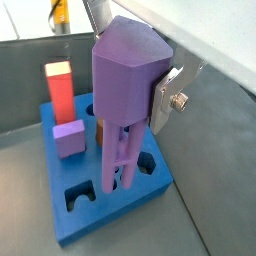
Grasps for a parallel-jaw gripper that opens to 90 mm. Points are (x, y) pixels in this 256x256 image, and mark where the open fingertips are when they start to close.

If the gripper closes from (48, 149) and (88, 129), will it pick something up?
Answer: Yes

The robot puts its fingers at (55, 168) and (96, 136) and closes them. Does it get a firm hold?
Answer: No

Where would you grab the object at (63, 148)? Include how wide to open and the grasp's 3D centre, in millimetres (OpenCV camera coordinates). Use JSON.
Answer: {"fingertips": [[47, 146], [91, 134]], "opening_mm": 83, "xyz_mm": [-106, 18, 304]}

